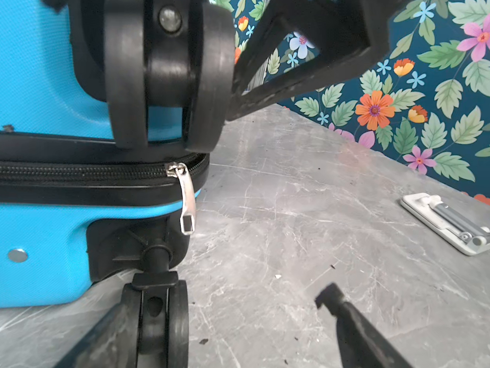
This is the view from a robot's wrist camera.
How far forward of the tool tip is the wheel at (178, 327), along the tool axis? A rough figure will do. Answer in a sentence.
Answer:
That'd be 0.03 m.
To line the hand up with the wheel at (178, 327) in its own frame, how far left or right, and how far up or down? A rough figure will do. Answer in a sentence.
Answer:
You'd move 0.03 m to the left and 0.05 m down.
